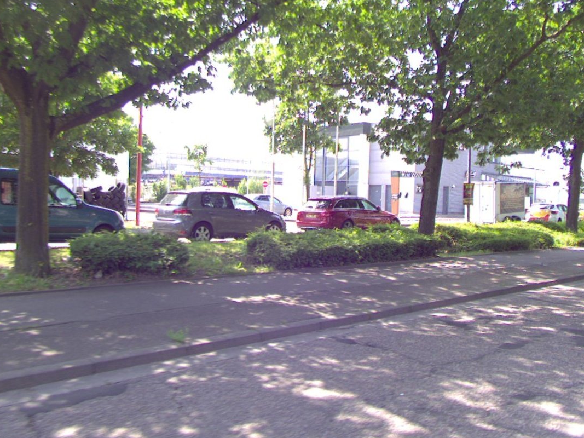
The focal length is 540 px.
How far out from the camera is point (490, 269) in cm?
1279

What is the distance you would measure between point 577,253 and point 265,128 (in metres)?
19.2

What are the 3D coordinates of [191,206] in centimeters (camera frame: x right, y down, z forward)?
(-263, -32, 1399)

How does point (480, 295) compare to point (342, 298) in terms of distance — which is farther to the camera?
point (480, 295)

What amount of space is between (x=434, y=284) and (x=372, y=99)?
9.30 m

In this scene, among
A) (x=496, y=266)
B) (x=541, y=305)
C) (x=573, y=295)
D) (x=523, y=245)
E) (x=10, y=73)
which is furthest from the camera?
(x=523, y=245)

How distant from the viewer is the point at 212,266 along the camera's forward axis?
1011 cm

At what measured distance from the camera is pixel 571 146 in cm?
2680

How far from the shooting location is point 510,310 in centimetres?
872

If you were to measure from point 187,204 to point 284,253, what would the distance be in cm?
426

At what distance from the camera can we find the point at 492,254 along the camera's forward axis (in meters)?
15.9

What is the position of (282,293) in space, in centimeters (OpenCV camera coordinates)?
(-15, 109, 835)

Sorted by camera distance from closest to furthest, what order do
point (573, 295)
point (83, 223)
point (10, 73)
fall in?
point (10, 73) < point (573, 295) < point (83, 223)

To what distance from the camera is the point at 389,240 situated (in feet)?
43.1

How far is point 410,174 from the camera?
40249 millimetres

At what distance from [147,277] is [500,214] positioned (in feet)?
69.6

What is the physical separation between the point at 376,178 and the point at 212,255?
38.4 meters

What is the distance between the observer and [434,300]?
8756 mm

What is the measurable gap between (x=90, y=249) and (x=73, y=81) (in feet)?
8.37

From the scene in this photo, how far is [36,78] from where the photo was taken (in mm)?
7754

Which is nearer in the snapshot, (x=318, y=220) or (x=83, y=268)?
(x=83, y=268)

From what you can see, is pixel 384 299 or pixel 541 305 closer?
pixel 384 299

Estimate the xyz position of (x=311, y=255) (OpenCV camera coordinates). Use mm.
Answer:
(393, 735, 11296)
